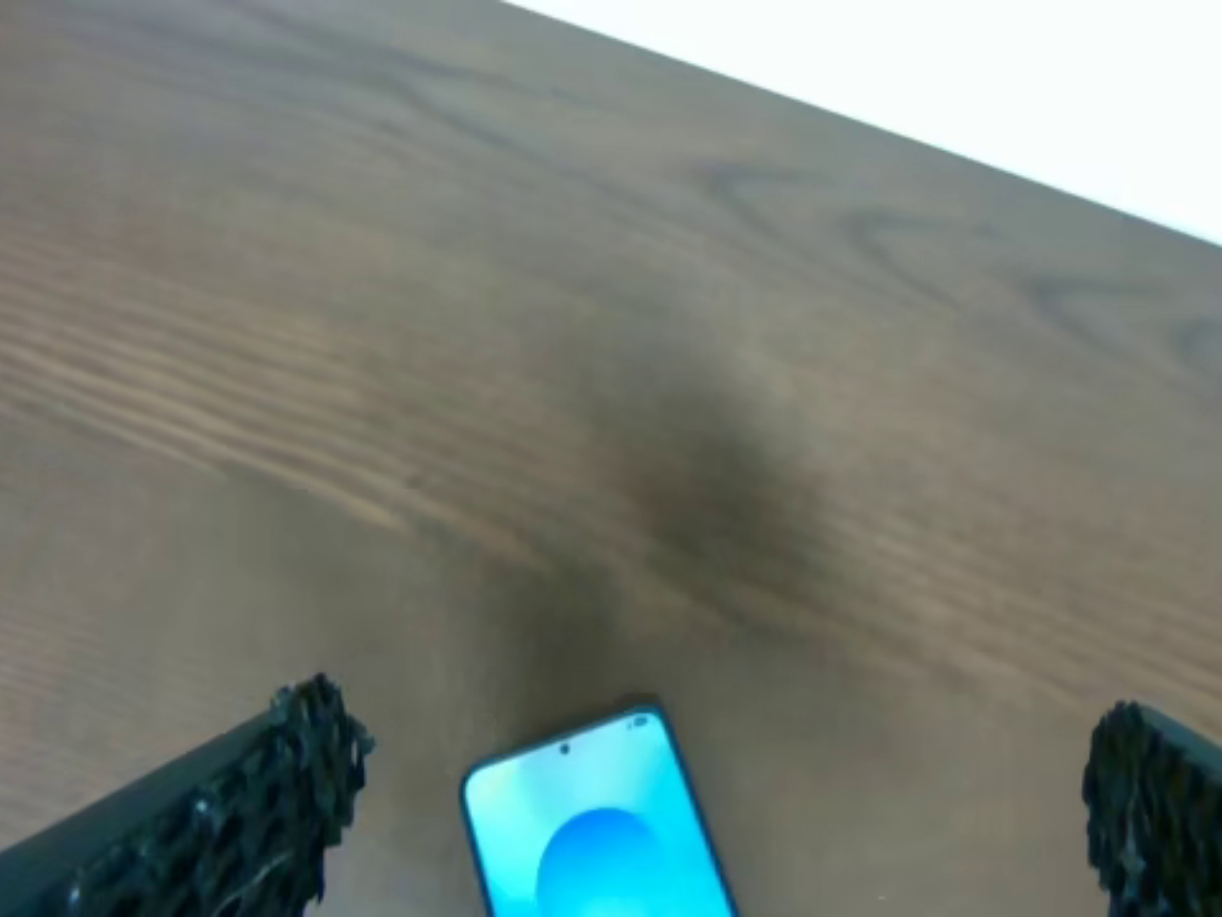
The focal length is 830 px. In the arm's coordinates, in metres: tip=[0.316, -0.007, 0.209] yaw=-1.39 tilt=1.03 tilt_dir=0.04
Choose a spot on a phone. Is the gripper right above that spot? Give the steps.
Phone: at (594, 849)
Going straight down, the gripper lands at: (573, 894)
Error right in the image: about 0.006 m
Error up in the image: about 0.013 m
Image right, in the arm's axes = (cos(yaw), sin(yaw)) = (cos(-1.39), sin(-1.39)) = (0.180, -0.984)
Image up, in the arm's axes = (-sin(yaw), cos(yaw)) = (0.984, 0.180)
Move = error right * image right + error up * image up = 0.006 * (0.180, -0.984) + 0.013 * (0.984, 0.180) = (0.014, -0.004) m
New position = tip + move = (0.316, -0.007) + (0.014, -0.004) = (0.330, -0.011) m
Distance to move = sqrt(0.014^2 + (-0.004)^2) = 0.015 m
Lined up (within 0.02 m)? 0.015 < 0.02, so yes
